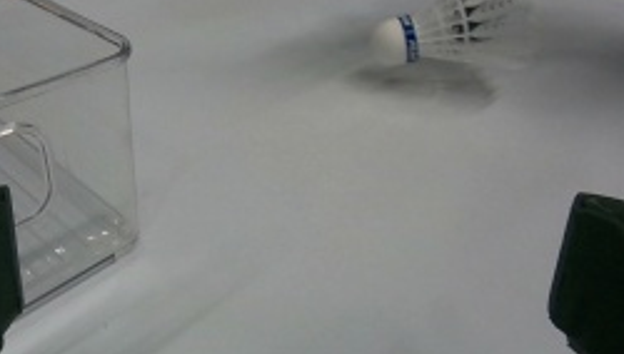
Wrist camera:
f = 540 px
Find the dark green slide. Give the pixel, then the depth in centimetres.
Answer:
I can't tell, because I don't see any dark green slide.
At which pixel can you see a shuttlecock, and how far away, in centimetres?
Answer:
(453, 13), 29.8 centimetres
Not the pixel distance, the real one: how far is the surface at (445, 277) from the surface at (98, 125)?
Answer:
13.3 centimetres.
